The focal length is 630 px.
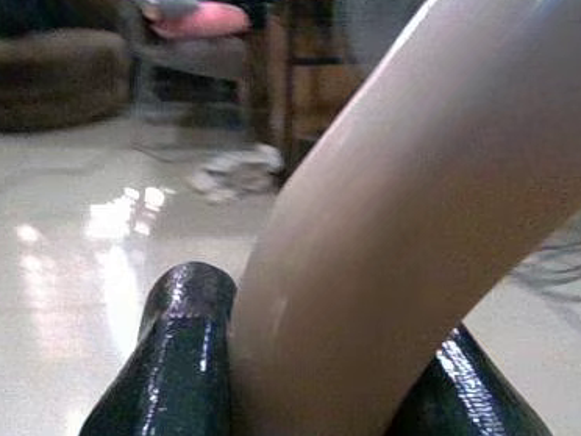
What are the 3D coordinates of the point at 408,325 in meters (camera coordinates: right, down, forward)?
(0.011, 0.010, 0.061)

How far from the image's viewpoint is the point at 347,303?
0.196ft

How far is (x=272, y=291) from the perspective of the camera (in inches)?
2.53

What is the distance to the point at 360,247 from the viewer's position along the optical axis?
0.195ft

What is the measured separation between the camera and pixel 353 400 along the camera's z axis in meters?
0.064

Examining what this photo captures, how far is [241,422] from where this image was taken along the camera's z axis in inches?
2.75

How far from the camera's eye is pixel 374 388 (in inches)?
2.49

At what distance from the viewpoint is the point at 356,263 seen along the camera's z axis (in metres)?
0.059

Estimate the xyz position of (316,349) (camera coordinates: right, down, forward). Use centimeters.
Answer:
(0.2, 1.3, 6.2)

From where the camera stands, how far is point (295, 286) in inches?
2.44

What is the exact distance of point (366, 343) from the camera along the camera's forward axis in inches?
2.39
